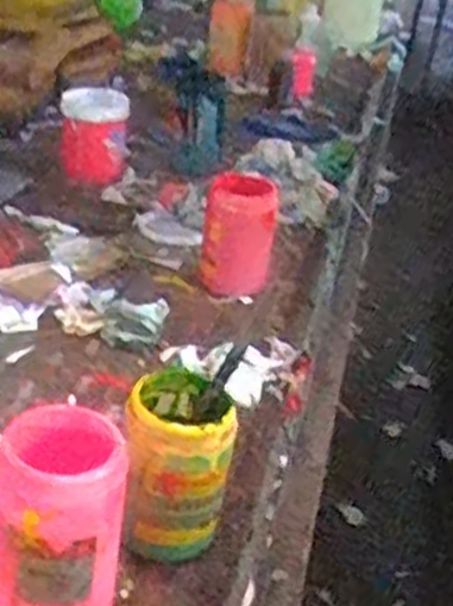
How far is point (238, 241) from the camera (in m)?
1.176
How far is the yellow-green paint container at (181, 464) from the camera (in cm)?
78.6
